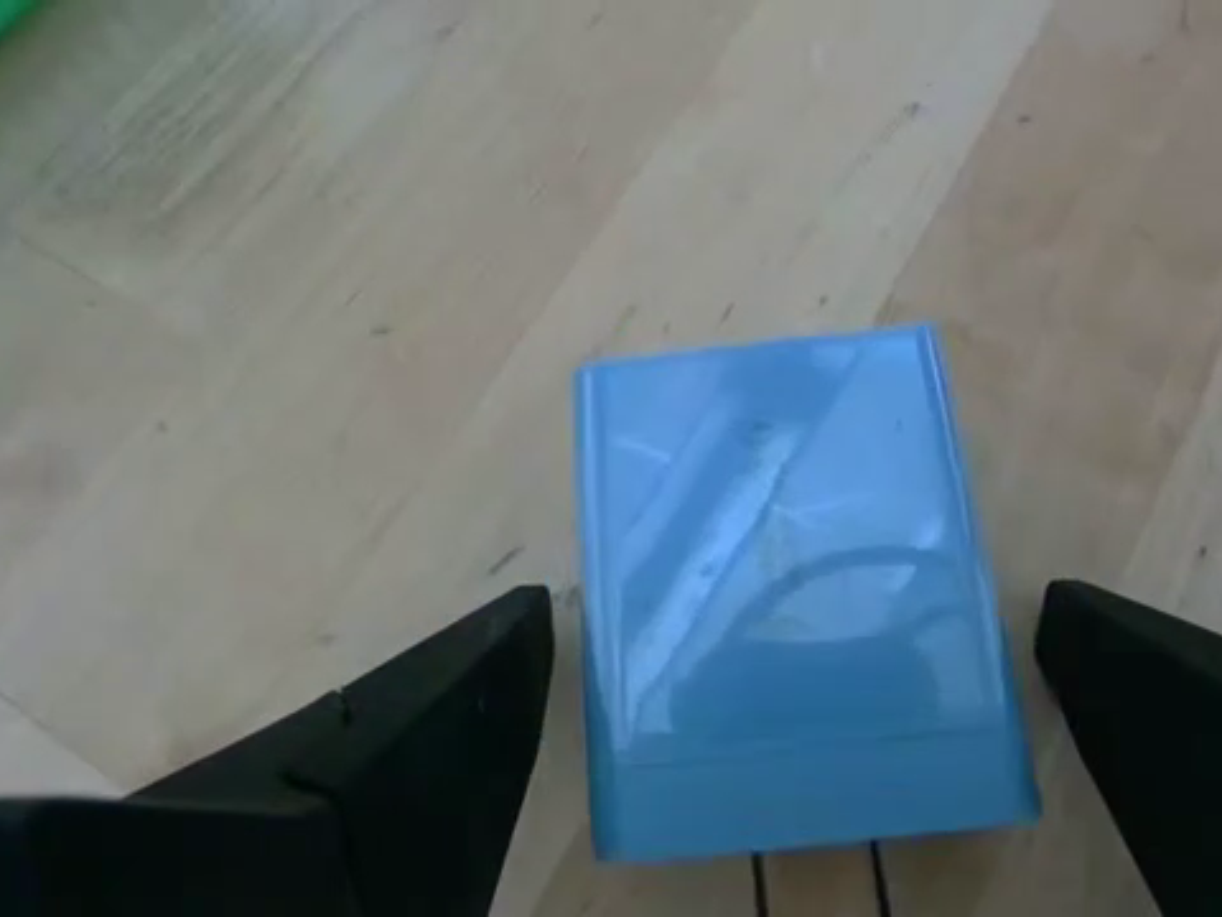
- Is the pale blue block at pixel <805, 724>'s width bigger than 20 mm? Yes or no?
- yes
